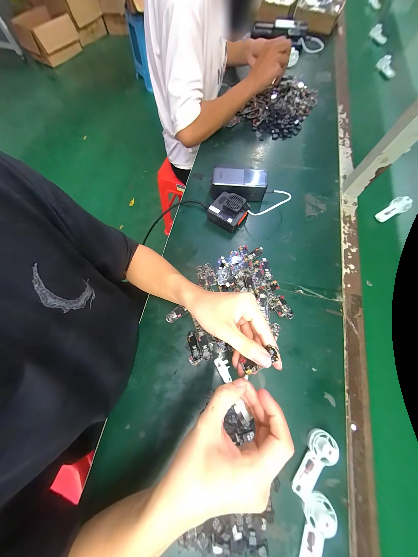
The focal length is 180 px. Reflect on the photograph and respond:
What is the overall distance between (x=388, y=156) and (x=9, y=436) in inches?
26.55

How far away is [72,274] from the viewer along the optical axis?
216mm

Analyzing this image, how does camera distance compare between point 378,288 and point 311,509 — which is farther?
point 378,288

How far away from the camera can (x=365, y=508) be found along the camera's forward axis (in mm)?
257

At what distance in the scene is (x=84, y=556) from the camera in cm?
18.0

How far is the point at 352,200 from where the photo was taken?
43.9 centimetres

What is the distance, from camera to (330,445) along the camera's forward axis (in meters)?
0.263

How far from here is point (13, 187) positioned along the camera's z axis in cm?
15.8

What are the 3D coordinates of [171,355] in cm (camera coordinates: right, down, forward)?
(-7.1, 14.7, 33.4)

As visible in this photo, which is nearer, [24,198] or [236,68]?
[24,198]

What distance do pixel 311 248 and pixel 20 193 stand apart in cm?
47.7

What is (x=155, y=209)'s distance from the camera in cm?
136.7

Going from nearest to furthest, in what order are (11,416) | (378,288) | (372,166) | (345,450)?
1. (11,416)
2. (345,450)
3. (372,166)
4. (378,288)

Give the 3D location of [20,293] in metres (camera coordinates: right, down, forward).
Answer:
(-0.171, 0.014, 0.159)

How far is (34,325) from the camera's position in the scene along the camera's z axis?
165mm

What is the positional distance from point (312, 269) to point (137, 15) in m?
2.056

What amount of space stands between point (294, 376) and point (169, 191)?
934 mm

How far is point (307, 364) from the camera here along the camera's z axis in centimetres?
32.5

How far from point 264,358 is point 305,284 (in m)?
0.242

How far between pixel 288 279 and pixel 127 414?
39.8 centimetres

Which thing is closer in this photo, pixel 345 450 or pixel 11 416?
pixel 11 416

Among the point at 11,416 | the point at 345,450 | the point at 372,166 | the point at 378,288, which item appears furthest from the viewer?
the point at 378,288

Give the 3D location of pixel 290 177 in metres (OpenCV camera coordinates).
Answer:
(0.215, -0.268, 0.465)
